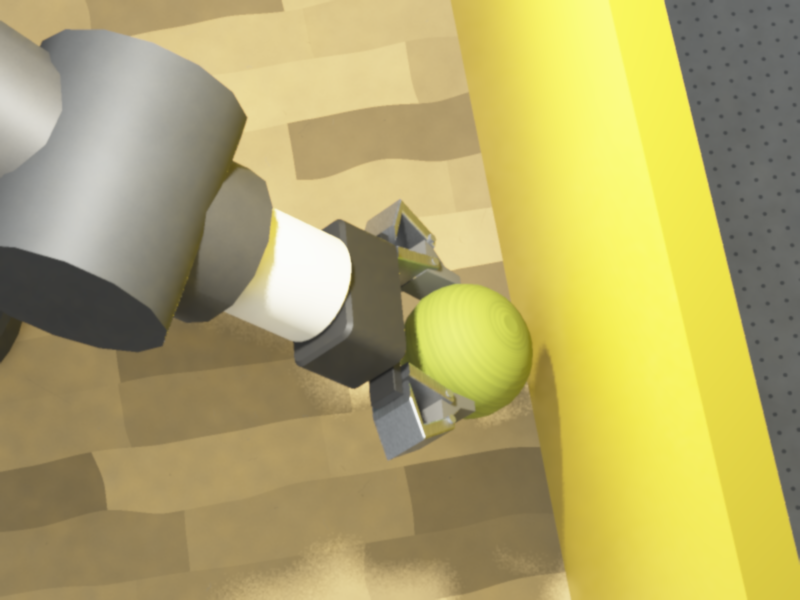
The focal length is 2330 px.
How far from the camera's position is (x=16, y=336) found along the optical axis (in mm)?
1411

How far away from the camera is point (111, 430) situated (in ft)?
4.569

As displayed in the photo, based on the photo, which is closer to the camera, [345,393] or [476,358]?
[476,358]

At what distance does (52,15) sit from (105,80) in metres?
0.476

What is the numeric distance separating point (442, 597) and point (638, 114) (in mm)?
560

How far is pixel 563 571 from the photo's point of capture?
135.5 centimetres

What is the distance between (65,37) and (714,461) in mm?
412

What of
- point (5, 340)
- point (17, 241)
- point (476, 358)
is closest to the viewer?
point (17, 241)

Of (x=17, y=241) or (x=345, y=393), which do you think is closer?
(x=17, y=241)

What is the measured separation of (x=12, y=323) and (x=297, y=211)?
0.620 feet

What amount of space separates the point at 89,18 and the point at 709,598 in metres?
0.777

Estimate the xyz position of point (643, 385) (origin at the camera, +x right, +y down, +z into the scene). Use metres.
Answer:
(0.097, 0.034, 0.933)

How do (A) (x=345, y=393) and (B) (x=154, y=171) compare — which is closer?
(B) (x=154, y=171)

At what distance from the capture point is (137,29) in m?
1.498

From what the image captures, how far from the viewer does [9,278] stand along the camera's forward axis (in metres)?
1.053

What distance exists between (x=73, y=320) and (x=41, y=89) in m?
0.110

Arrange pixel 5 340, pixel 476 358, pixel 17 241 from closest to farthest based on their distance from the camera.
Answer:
pixel 17 241 → pixel 476 358 → pixel 5 340

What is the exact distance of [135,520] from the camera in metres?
1.371

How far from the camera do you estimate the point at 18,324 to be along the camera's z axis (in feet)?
4.621

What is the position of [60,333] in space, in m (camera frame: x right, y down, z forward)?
(-0.160, 0.016, 1.102)

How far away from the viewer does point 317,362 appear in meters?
1.149

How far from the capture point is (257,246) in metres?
1.088

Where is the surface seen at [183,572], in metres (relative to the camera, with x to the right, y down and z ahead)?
(-0.126, 0.159, 1.358)
